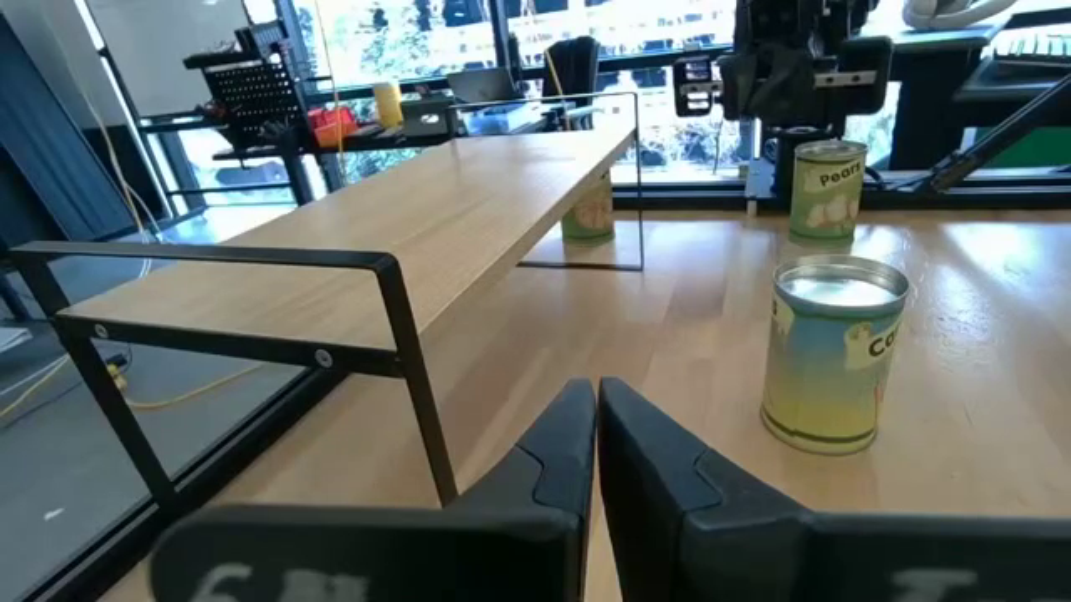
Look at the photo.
How long is the can at [839, 291] in actual size? I need it in centimeters. Use a full sentence. In the real world, the longest dimension of the can at [839, 291] is about 12 cm.
